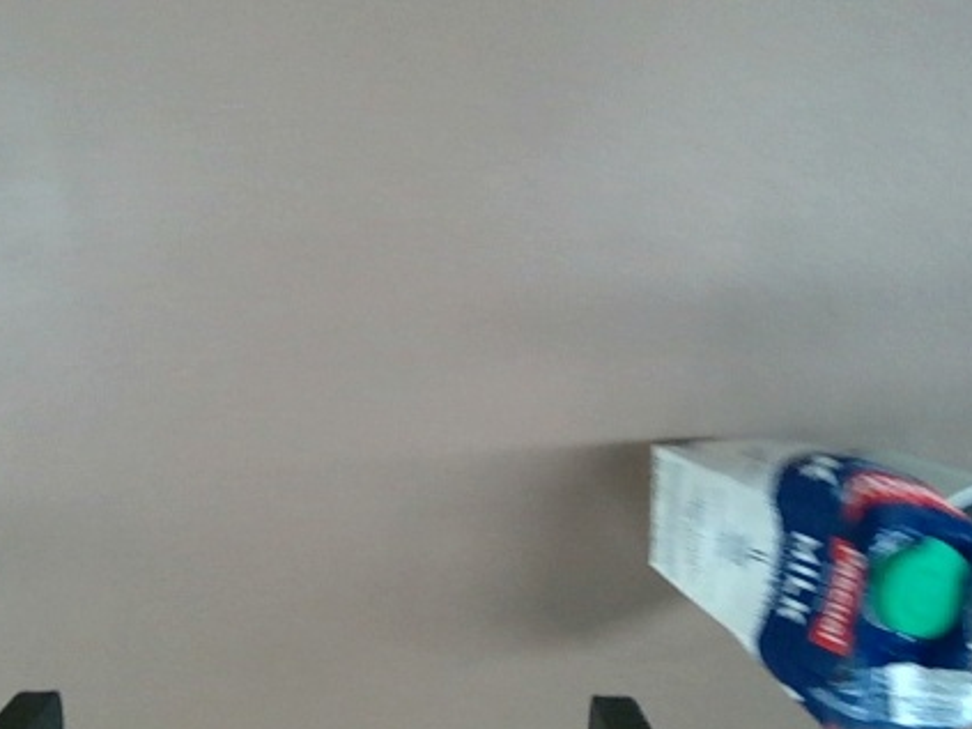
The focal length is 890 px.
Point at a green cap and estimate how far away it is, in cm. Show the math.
Pixel: (918, 587)
Endpoints: (908, 633), (927, 539)
Span in the image = sqrt((927 - 908)**2 + (633 - 539)**2) = 96 px
Actual span ~ 3.6 cm
Distance from the camera = focal length * actual span / span in the image = 890 * 3.6 / 96 = 33.4 cm
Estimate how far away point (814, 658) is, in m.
0.358
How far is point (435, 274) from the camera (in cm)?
47.8
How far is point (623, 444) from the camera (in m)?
0.499
